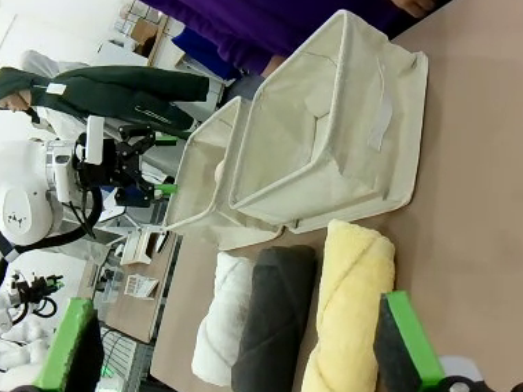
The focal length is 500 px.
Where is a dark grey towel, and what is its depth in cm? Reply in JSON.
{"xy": [284, 274], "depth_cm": 65.4}
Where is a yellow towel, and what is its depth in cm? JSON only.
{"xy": [339, 381], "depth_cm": 46.6}
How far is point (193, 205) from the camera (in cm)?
102.0
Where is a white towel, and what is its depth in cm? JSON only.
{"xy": [216, 347], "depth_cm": 74.3}
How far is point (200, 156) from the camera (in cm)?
106.7
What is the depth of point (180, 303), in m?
1.162
